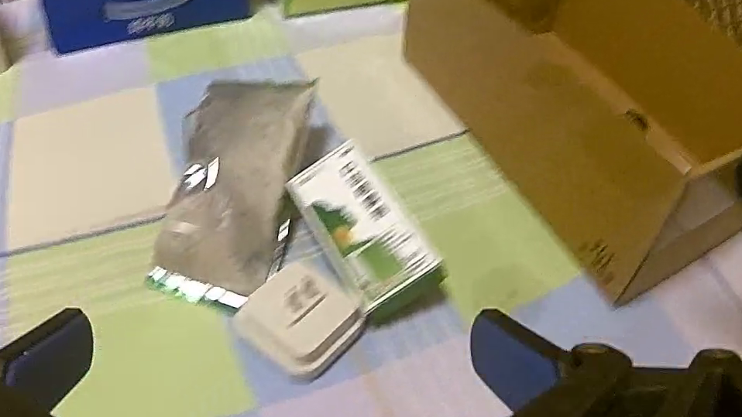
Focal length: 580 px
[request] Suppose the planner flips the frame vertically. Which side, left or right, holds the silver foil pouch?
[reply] left
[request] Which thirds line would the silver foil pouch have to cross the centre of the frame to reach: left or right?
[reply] right
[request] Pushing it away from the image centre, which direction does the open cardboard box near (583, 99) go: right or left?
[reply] right
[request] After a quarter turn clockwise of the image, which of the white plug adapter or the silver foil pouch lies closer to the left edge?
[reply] the white plug adapter
